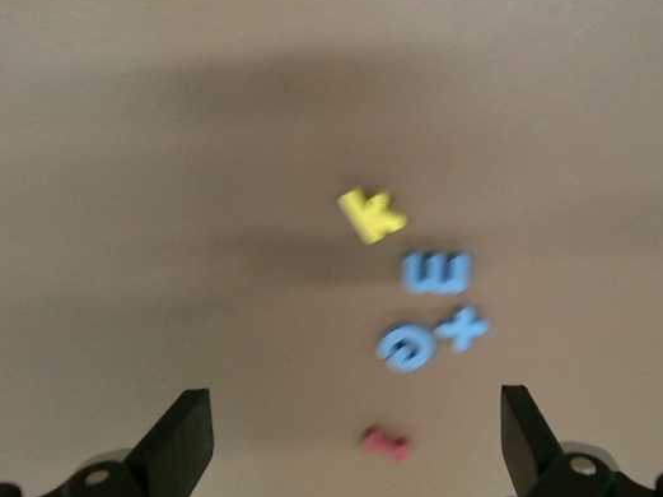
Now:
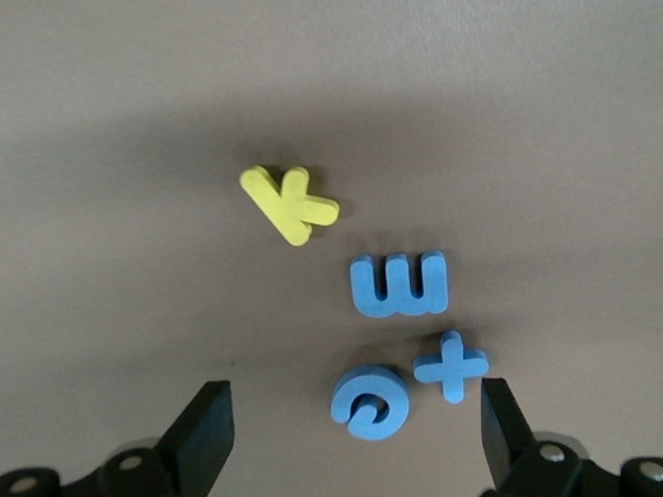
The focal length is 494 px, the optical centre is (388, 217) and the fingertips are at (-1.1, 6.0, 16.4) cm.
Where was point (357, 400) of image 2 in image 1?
[395, 345]
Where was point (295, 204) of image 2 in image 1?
[374, 217]
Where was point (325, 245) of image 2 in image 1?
[388, 242]
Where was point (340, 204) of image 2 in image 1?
[403, 218]
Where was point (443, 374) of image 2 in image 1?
[456, 332]
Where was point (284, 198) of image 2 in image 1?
[366, 212]
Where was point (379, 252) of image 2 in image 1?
[426, 249]
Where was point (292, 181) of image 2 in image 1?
[375, 202]
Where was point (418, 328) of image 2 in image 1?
[443, 300]
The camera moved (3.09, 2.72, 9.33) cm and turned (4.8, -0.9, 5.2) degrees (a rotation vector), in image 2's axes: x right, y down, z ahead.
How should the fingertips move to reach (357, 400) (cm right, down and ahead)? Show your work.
Match in image 1: (395, 345)
Lens distortion: small
Without the rotation = (395, 345) rotated by (-4.8, 0.9, -5.2) degrees = (417, 389)
Disparity in x = 417 - 357 = 60 px
Pixels from centre = 417 - 388 = 29 px
Depth = (focal length * move right - pixels from centre * move ahead) / disparity = (494 * 3.09 - 29 * 9.33) / 60 = (1526.46 - 270.57) / 60 = 1255.89 / 60 = 20.9 cm
Right of the camera = (x - centre x) * depth / focal length = (357 - 388) * 20.9 / 494 = -1.3 cm
Down from the camera = (y - centre y) * depth / focal length = (400 - 217) * 20.9 / 494 = 7.7 cm
From the fingertips = (right, down, depth) - fingertips = (-1.3, 7.7, 20.9) - (-1.1, 6.0, 16.4) = (-0.2, 1.7, 4.5) cm
Would closing now pinch that exact spot? no
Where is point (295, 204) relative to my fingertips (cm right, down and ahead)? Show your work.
Match in image 1: (374, 217)
Lens distortion: small
Without the rotation = (374, 217) rotated by (-4.8, 0.9, -5.2) degrees = (384, 259)
Disparity in x = 384 - 295 = 89 px
Pixels from centre = 384 - 388 = -4 px
Depth = (focal length * move right - pixels from centre * move ahead) / disparity = (494 * 3.09 - (-4) * 9.33) / 89 = (1526.46 - (-37.32)) / 89 = 1563.78 / 89 = 17.6 cm
Right of the camera = (x - centre x) * depth / focal length = (295 - 388) * 17.6 / 494 = -3.3 cm
Down from the camera = (y - centre y) * depth / focal length = (204 - 217) * 17.6 / 494 = -0.5 cm
From the fingertips = (right, down, depth) - fingertips = (-3.3, -0.5, 17.6) - (-1.1, 6.0, 16.4) = (-2.2, -6.5, 1.2) cm
Would closing now pinch that exact spot? no
